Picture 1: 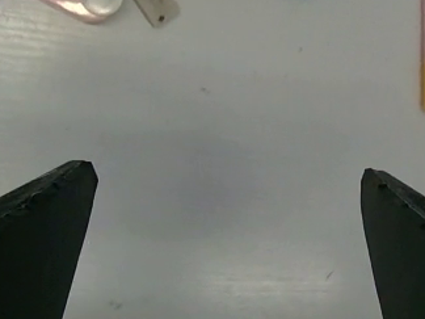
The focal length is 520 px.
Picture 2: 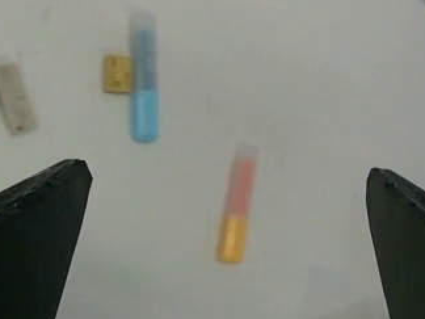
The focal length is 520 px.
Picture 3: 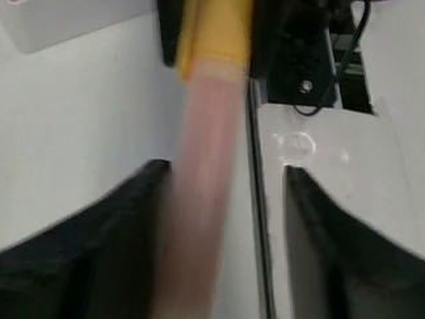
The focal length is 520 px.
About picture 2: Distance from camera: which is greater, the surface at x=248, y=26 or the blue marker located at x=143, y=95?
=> the surface at x=248, y=26
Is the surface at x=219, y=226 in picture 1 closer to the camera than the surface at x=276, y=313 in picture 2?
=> yes
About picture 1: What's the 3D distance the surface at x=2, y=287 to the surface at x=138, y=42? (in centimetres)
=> around 25.8cm
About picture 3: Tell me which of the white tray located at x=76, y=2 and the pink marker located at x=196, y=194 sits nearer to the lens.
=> the pink marker
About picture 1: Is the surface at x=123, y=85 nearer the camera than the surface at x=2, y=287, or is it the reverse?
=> the surface at x=2, y=287
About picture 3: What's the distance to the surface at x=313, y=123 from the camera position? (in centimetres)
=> around 48.8cm
